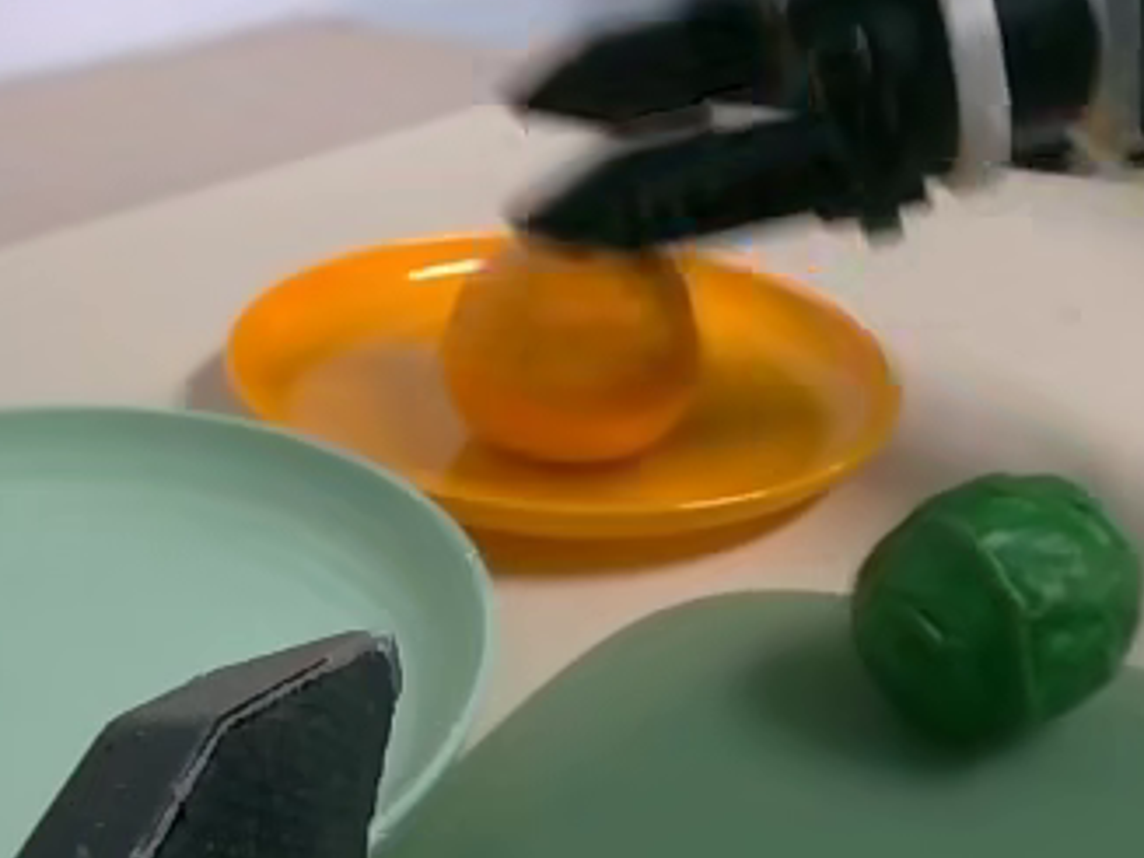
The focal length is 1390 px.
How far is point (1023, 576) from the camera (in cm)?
27.7
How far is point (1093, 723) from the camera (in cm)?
31.0
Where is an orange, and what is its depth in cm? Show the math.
Pixel: (575, 351)
Endpoints: (442, 342), (696, 368)
Size in the image = sqrt((696 - 442)^2 + (368 - 342)^2) = 255 px
Physical size: about 6.9 cm
Depth = focal length * physical size / size in the image = 1390 * 6.9 / 255 = 37.6 cm
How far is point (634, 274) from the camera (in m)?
0.360
